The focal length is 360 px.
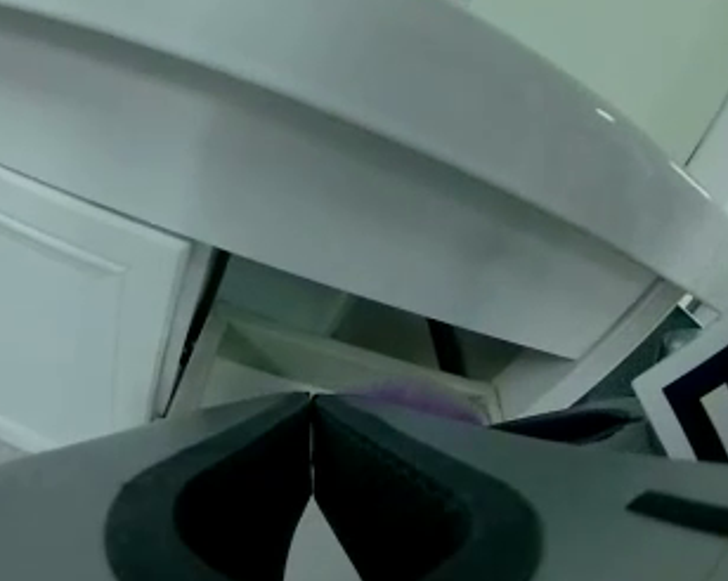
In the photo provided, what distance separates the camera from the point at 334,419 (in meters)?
0.101

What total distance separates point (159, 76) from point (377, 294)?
0.507ft

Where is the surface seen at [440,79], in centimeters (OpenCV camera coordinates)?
(2.5, -6.3, 9.7)

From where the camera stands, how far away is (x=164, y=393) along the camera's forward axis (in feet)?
0.861

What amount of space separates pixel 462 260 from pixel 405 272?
0.031 metres

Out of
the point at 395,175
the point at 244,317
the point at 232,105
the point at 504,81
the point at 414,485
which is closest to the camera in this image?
the point at 414,485

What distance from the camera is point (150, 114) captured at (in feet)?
0.405

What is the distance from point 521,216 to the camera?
0.571 feet

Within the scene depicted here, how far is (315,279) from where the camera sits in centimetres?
19.3

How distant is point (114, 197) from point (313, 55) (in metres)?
0.128

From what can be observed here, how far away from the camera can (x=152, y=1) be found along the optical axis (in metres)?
0.070

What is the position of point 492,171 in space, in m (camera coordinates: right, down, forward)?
(0.046, -0.040, 0.120)

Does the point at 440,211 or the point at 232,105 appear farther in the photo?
the point at 440,211

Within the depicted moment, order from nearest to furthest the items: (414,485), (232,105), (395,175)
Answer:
(414,485)
(232,105)
(395,175)

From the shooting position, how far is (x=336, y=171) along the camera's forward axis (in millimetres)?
151

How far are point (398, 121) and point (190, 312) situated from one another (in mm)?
182

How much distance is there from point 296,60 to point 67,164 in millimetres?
136

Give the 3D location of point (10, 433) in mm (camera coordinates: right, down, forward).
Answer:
(-451, 218, 335)

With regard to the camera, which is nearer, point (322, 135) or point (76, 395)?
point (322, 135)

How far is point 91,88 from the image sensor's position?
0.111m

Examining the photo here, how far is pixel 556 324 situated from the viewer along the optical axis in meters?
0.236

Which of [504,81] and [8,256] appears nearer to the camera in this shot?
[504,81]
